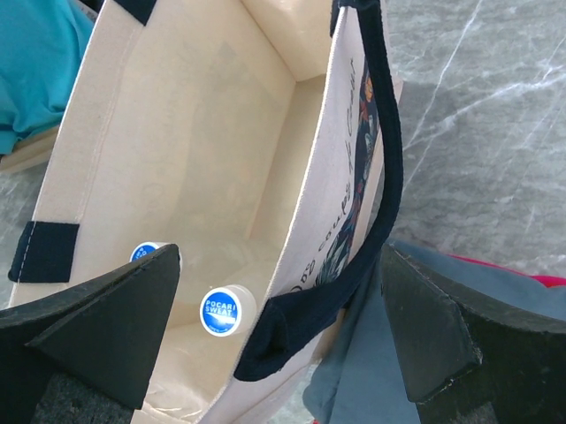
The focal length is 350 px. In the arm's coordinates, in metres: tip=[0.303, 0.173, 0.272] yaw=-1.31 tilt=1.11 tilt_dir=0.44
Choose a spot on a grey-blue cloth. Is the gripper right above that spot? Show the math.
Grey-blue cloth: at (356, 386)
Where the gripper would land: (290, 255)
Offset right in the picture ≈ -0.009 m (as if seen from straight overhead; perspective puts the point's pixel right of the landing spot)
Offset up in the picture ≈ -0.110 m
Picture right, in the arm's axes = (cos(yaw), sin(yaw)) = (cos(-1.31), sin(-1.31)) = (0.258, -0.966)
Picture up, in the arm's axes = (-sin(yaw), cos(yaw)) = (0.966, 0.258)
Move = offset right × picture right + offset up × picture up = -0.009 × (0.258, -0.966) + (-0.110) × (0.966, 0.258) = (-0.109, -0.020) m
Target = tip + move = (0.303, 0.173) + (-0.109, -0.020) = (0.194, 0.153) m
Length of the move = √((-0.109)² + (-0.020)²) = 0.111 m
Lined up (within 0.02 m)? 0.111 ≥ 0.02, so no
